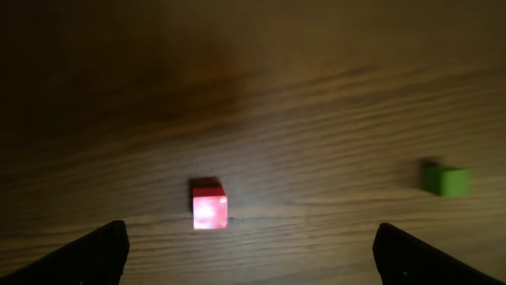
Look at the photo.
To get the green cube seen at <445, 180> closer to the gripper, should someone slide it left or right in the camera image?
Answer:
left
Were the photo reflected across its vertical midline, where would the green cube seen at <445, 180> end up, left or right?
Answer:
left
